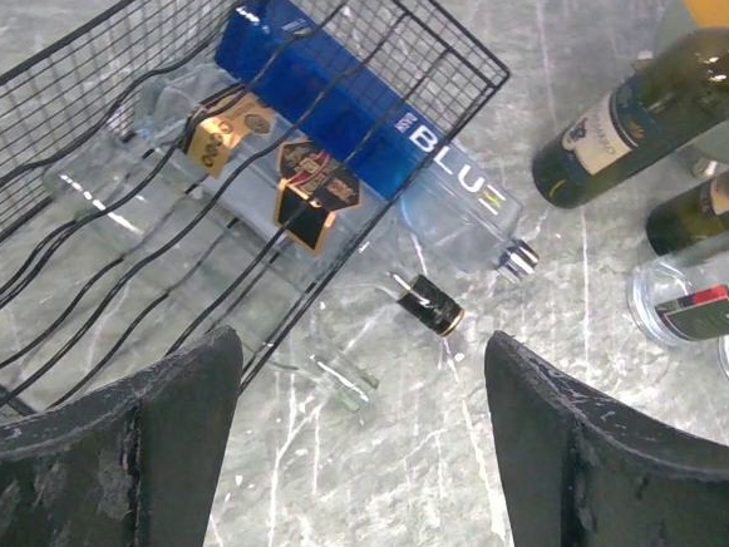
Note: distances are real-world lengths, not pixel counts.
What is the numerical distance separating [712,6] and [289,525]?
65.3 cm

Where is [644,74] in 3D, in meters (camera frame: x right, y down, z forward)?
(0.225, -0.160, 0.424)

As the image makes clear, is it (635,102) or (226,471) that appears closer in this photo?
(226,471)

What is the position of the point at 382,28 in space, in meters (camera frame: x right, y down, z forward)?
(0.018, -0.251, 0.551)

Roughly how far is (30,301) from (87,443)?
1.185 ft

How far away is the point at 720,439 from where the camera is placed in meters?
0.544

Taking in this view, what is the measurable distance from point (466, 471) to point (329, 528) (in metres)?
0.122

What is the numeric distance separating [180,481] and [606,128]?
462 millimetres

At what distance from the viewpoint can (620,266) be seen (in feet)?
1.860

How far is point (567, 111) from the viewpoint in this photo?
607 mm

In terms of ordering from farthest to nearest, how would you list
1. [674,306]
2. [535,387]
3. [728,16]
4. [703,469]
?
[728,16] > [674,306] > [535,387] > [703,469]

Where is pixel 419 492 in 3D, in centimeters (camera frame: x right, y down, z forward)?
(4.4, 17.4, 42.7)

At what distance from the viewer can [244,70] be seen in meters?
0.432

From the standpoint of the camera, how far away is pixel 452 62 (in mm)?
569

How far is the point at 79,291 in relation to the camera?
0.384 metres

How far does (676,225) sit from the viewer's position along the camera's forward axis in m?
0.555

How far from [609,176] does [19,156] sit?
0.487 metres

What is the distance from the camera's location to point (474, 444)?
17.88 inches

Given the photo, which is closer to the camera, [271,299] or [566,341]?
[271,299]

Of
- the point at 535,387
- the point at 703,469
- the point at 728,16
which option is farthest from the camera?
the point at 728,16

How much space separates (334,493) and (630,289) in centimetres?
37.0

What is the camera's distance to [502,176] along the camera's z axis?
54.8 centimetres

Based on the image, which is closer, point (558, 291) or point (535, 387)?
point (535, 387)
